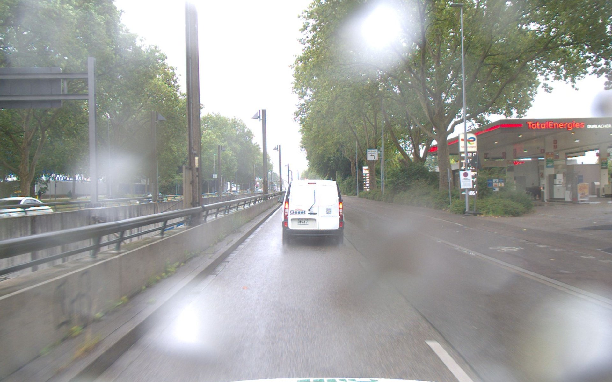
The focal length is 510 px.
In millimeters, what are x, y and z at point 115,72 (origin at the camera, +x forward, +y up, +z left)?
(42115, 8992, 16004)

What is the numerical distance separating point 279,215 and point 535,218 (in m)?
14.1

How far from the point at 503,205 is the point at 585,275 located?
16.5m

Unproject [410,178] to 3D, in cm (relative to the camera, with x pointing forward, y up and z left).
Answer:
(4561, 80, -882)

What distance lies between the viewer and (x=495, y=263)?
10991 millimetres

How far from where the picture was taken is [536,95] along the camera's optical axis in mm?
49079

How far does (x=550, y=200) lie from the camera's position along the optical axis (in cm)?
3996

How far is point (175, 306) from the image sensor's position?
670 centimetres

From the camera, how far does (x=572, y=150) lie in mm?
58359

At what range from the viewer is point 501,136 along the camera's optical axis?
135ft

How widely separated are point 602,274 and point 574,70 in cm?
2814

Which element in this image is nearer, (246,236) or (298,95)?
(246,236)

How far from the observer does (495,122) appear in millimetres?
37401

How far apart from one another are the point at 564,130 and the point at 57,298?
3799 centimetres

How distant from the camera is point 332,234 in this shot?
13.6 metres

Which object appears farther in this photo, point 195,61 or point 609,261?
point 195,61

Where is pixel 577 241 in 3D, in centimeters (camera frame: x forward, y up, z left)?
(1388, -137, -719)

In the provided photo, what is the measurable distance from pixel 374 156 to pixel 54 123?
32192 mm

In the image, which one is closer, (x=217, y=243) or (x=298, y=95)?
(x=217, y=243)

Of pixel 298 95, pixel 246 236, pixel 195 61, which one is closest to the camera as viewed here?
pixel 195 61

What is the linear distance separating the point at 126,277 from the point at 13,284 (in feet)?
6.95

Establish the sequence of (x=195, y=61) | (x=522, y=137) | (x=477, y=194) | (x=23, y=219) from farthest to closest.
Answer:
(x=522, y=137) > (x=477, y=194) > (x=23, y=219) > (x=195, y=61)

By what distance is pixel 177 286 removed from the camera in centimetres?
761
